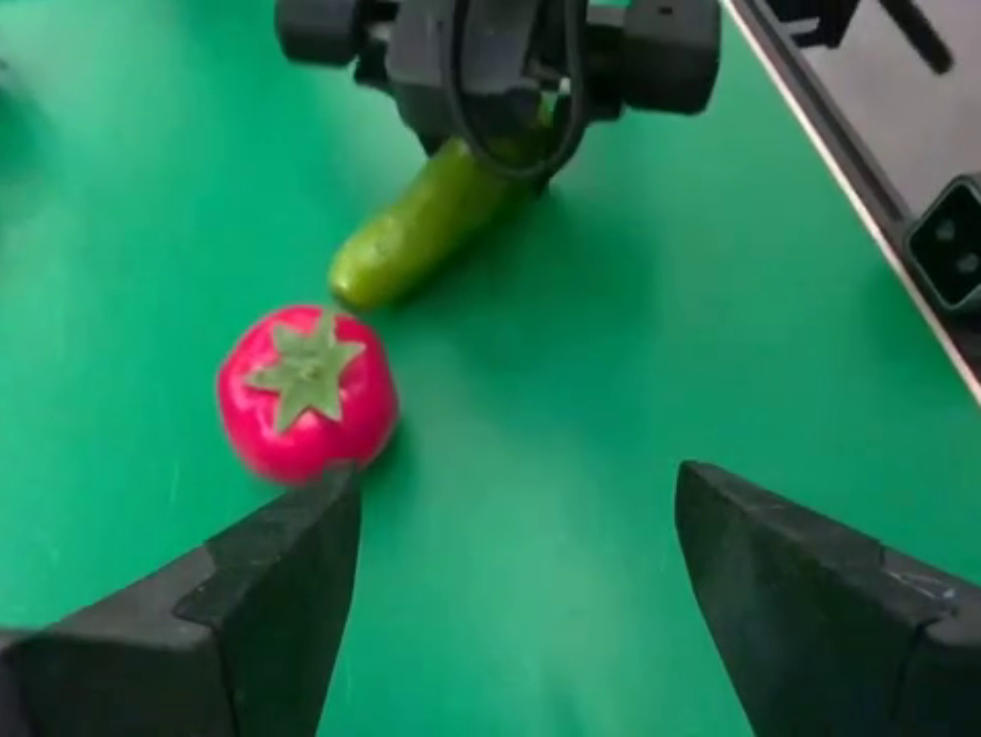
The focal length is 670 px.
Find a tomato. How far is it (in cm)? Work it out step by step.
Pixel: (305, 383)
Edges: (221, 415), (389, 369)
Size in the image = sqrt((389 - 221)^2 + (415 - 369)^2) = 174 px
Real size ≈ 6.3 cm
Distance = focal length * real size / size in the image = 670 * 6.3 / 174 = 24.3 cm
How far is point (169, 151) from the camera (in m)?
0.394
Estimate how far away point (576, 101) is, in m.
0.267
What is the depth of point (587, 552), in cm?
25.8
